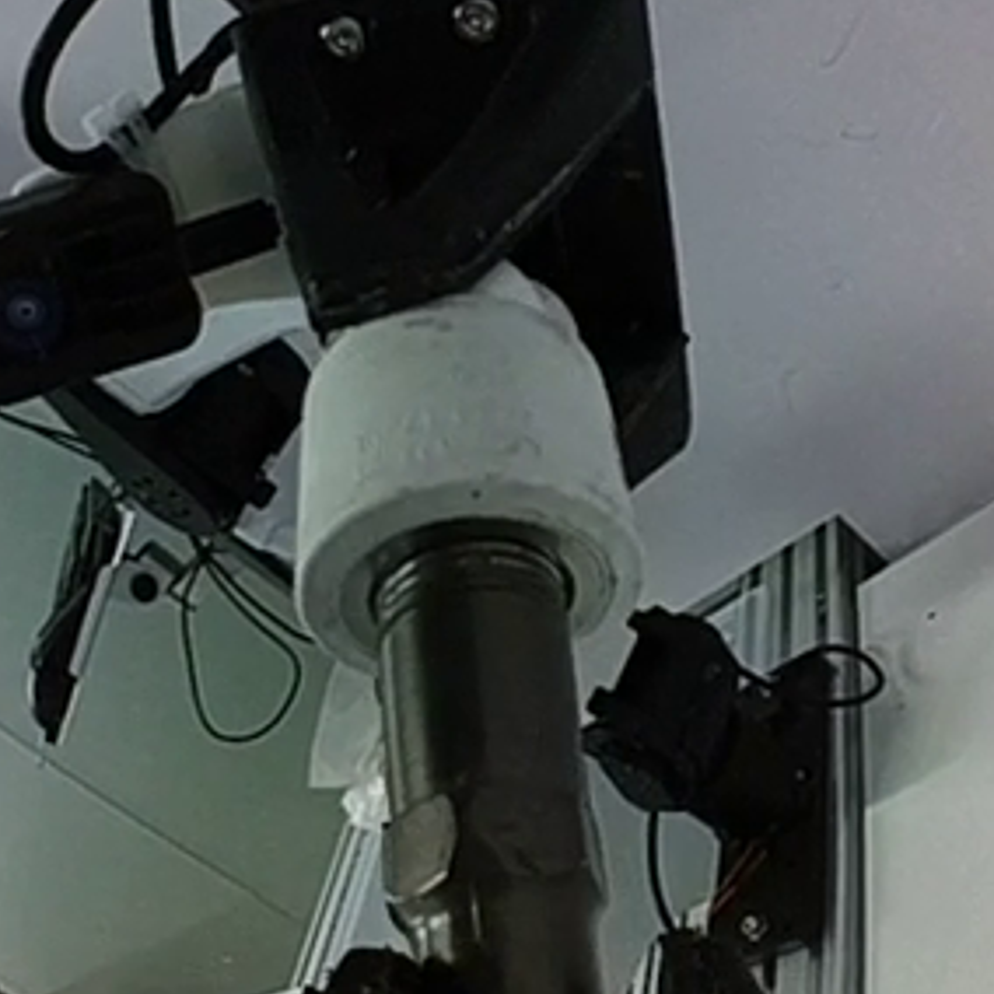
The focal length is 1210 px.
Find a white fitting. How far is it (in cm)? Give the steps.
Pixel: (456, 407)
Opposite edges: (301, 483), (616, 441)
Apparent size = sqrt((616 - 301)^2 + (483 - 441)^2) = 318 px
True size ≈ 3.5 cm
Distance = focal length * true size / apparent size = 1210 * 3.5 / 318 = 13.3 cm
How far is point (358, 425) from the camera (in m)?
0.129
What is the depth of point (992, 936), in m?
0.477
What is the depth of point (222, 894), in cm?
186.2
